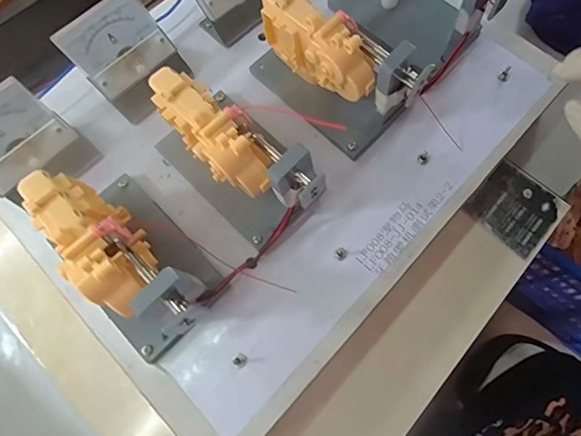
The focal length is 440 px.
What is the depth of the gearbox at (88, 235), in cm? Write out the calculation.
Opposite edges: (23, 178), (142, 288)
True span ≈ 10.3 cm
Apparent span = sqrt((142 - 23)^2 + (288 - 178)^2) = 162 px
Depth = focal length * true span / apparent span = 440 * 10.3 / 162 = 28.0 cm
